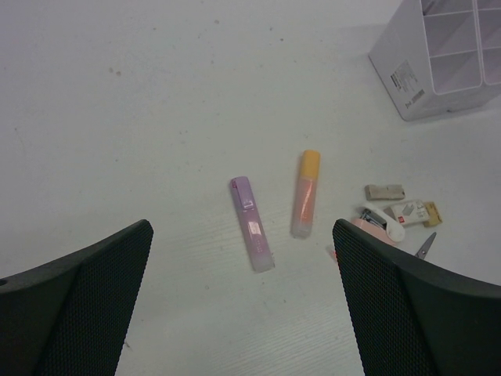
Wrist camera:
If the white organiser box @ [435, 58] were pushed sideways toward the image's nearest edge, would it go left or right?
Right
Pulling the white organiser box @ [435, 58] to centre it in the picture: is the leading edge its right or left side?
Left
